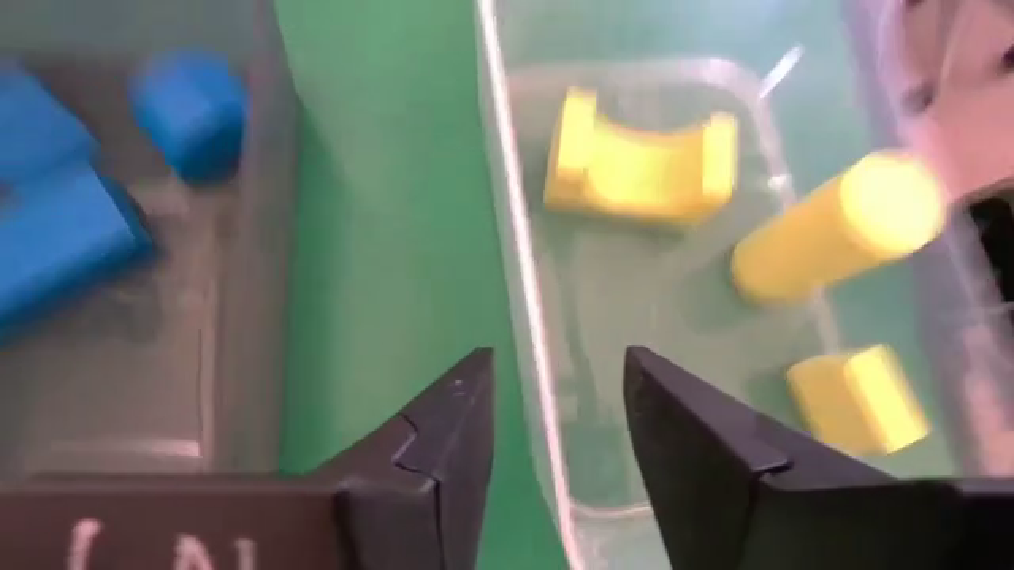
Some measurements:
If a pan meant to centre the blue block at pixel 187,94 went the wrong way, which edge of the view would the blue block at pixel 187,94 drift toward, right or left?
left

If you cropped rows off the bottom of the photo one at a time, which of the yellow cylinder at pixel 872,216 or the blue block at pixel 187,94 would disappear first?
the yellow cylinder

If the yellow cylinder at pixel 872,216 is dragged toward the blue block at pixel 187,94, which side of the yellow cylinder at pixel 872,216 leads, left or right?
left

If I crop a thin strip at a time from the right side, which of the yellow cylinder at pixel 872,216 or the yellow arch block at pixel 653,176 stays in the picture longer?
the yellow arch block

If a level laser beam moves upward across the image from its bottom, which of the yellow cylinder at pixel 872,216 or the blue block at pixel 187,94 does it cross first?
the yellow cylinder

